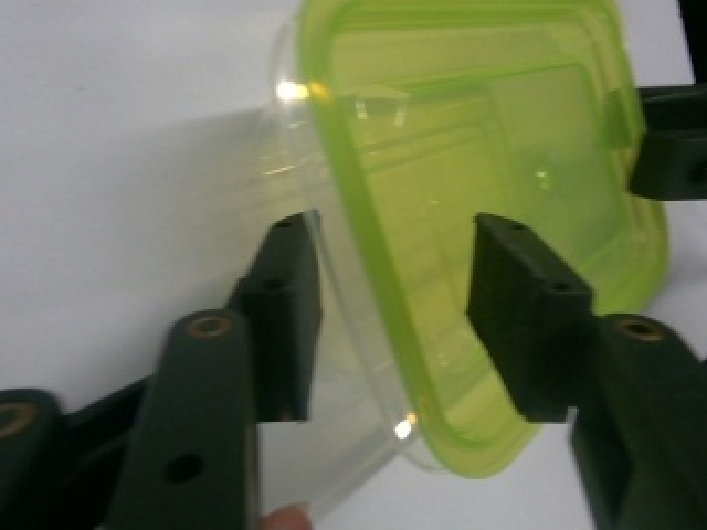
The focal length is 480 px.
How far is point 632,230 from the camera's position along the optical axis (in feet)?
0.583

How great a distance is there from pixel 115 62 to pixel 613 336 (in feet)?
0.385

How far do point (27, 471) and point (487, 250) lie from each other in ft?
0.271

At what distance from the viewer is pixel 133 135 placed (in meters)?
0.112

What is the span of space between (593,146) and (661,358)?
4.88 inches

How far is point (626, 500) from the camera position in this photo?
0.062 m

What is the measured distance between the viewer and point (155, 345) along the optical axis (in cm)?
11.1

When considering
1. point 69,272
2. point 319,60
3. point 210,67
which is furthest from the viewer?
point 210,67

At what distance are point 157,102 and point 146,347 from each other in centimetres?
5.9

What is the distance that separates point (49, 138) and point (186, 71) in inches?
1.46

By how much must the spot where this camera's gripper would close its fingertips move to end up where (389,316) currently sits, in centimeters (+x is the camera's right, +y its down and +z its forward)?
(-0.1, 1.3, -2.9)

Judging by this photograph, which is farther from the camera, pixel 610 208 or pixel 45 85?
pixel 610 208

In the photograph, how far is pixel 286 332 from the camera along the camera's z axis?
74 mm

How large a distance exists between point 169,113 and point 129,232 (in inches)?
1.24

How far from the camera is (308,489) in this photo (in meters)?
0.132

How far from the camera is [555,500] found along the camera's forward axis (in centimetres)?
21.0

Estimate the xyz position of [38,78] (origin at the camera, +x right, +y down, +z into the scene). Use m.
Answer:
(-0.066, -0.039, 0.102)

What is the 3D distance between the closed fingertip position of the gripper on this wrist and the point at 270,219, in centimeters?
4.1

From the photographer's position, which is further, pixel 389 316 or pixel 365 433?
pixel 365 433

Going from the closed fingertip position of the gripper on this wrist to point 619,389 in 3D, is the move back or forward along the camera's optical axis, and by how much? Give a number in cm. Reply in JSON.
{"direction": "back", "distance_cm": 4.2}

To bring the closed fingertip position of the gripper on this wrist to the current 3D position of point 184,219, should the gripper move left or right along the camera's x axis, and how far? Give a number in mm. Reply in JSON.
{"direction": "left", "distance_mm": 48}

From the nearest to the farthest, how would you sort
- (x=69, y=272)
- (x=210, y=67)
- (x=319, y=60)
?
(x=319, y=60), (x=69, y=272), (x=210, y=67)

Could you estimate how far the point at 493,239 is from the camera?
3.78 inches

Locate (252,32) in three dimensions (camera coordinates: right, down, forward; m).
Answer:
(-0.028, -0.066, 0.135)

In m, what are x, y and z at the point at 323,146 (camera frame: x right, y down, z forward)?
(-0.005, -0.018, 0.075)

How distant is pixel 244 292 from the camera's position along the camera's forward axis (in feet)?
0.242

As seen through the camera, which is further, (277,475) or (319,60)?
(277,475)
